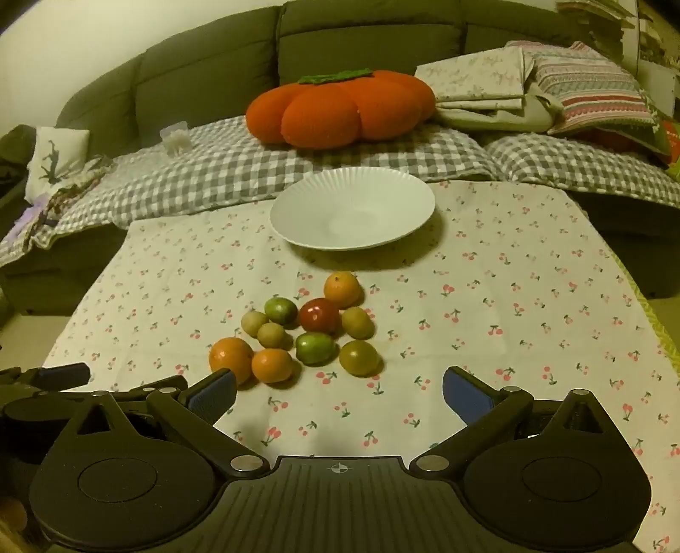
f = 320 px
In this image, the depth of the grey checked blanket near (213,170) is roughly 20.1 inches.
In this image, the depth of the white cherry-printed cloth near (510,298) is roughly 11.5 inches.
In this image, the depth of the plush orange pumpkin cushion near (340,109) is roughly 17.0 inches.
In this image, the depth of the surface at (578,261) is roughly 12.2 inches.
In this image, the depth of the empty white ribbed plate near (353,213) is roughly 17.2 inches.
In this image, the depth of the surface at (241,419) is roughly 9.4 inches.
